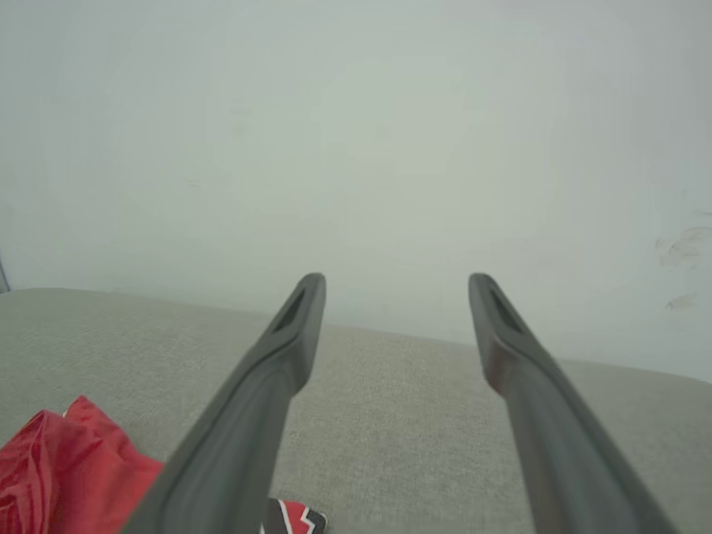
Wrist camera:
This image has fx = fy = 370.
Please report the distance between the lens and pixel (128, 337). I need it in meters. Roughly is fine.

0.47

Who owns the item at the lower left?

Can't tell from the photo.

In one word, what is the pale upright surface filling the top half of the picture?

Wall

How far is the point @ (61, 468) from me, looking through this camera (meters)? Roughly is fine.

0.24

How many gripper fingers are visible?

Two fingers

Range to pixel (322, 149) (meters)? Roughly is fine.

0.62

Order pixel (561, 391) and pixel (366, 510) by distance to the camera: which is closest?

pixel (561, 391)

